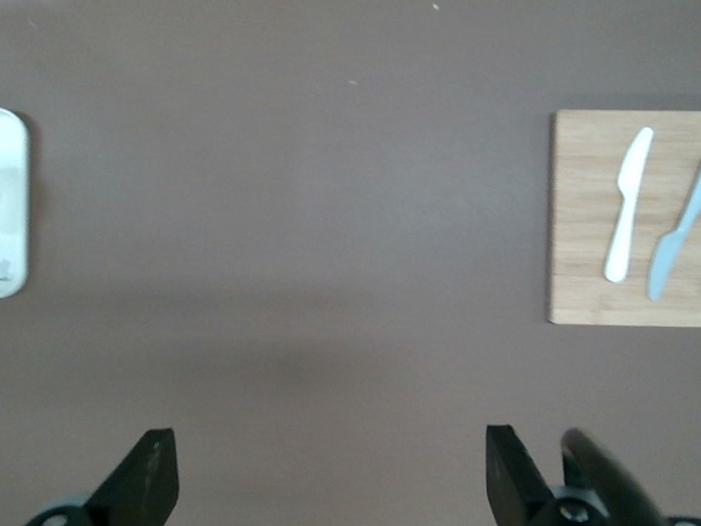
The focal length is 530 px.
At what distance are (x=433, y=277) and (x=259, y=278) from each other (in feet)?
0.656

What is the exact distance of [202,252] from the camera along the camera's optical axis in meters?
0.615

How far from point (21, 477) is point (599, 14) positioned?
0.867 m

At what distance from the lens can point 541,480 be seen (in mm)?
118

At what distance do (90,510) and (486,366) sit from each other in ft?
1.750

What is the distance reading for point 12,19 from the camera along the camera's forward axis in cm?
61.1

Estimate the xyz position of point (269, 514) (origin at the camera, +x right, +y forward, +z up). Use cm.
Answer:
(-9.5, 62.8, -29.6)

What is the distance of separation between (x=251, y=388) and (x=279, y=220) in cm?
19.9

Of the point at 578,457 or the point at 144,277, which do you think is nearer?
the point at 578,457

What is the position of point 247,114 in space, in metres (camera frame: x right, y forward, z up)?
(-0.118, 0.602, 0.171)

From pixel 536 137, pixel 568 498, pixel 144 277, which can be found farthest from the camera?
pixel 144 277

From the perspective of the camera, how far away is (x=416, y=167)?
59.3 cm

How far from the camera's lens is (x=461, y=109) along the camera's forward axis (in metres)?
0.586

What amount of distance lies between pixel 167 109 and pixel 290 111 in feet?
0.474

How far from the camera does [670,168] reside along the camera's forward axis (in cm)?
56.3

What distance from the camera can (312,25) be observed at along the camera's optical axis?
1.937ft

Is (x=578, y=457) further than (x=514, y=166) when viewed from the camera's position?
No

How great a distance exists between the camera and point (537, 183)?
0.585m

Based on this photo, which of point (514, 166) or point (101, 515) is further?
point (514, 166)

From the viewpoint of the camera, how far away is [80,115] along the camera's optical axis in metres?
0.614

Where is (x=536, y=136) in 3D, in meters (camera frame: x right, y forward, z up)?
(0.210, 0.582, 0.144)

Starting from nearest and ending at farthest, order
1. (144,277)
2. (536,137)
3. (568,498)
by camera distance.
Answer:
(568,498)
(536,137)
(144,277)

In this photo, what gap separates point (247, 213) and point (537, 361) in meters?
0.374
